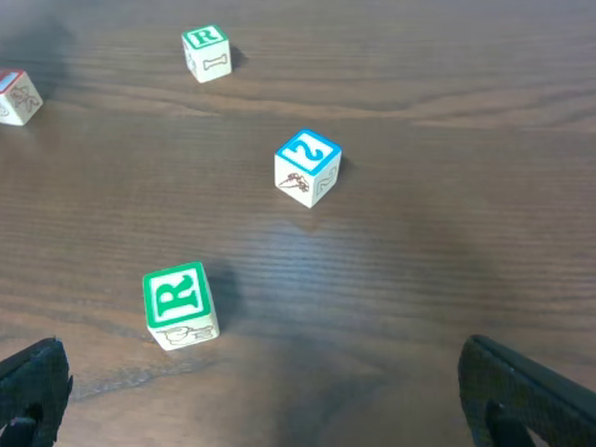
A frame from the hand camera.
Input: In this picture, how far from the camera is the point at [230, 76]? Report lengths in cm. Leave out the unit.
Output: 33.1
Input: Can you tell how far the point at [284, 130] is from the camera? Report lengths in cm. Leave out the unit.
Output: 29.5
Input: Measure how far the point at [284, 130] and the point at [137, 209] are from each other. Report lengths in cm. Leave out the unit.
Output: 11.9
Input: Find the distance between the point at [347, 215] and the camera. Report lengths in cm. Leave out the unit.
Output: 25.4
Input: Estimate the distance between the camera and the point at [560, 175]. Report lengths in cm. Leave out the unit.
Output: 27.9
Input: For this image, determine the depth of the point at [137, 209]. Report lengths in cm. Leave out the unit.
Output: 25.0
Input: Give me the depth of the point at [101, 231]. Report lengths in cm. Leave out the unit.
Output: 24.0
